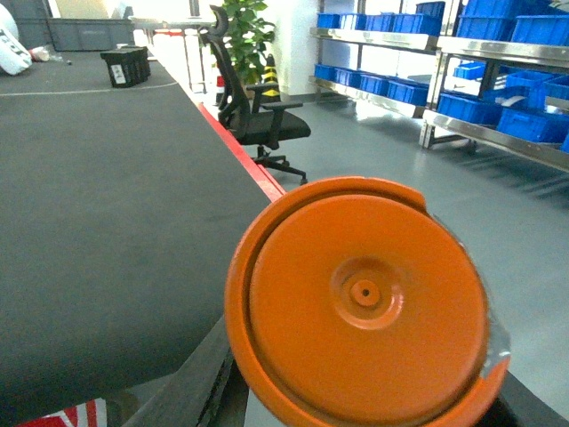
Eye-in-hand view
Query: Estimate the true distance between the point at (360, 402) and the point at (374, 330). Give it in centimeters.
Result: 1.2 cm
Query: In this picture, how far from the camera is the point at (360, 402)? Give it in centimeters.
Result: 6.2 cm
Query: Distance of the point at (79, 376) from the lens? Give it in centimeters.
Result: 35.5 cm
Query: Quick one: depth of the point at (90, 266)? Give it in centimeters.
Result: 46.2 cm
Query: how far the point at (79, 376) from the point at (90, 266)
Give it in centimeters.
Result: 15.3 cm
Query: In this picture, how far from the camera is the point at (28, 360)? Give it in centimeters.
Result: 34.5 cm
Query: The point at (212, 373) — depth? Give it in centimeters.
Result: 6.7 cm
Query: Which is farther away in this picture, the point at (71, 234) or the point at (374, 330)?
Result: The point at (71, 234)
